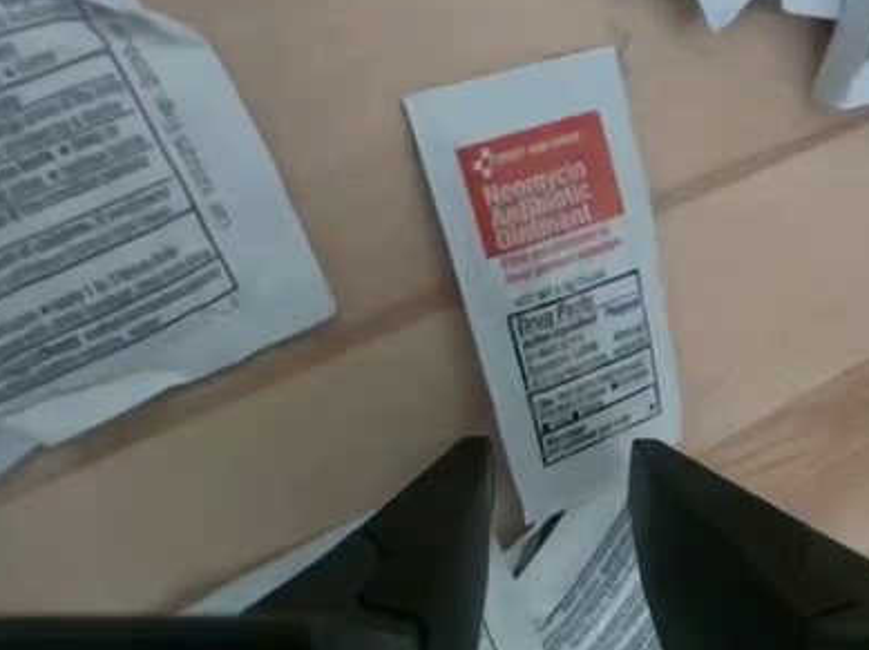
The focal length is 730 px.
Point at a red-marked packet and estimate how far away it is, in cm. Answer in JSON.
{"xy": [526, 146], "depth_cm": 8.7}
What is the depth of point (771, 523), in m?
0.076
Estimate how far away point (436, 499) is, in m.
0.083
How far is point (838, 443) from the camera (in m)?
0.123
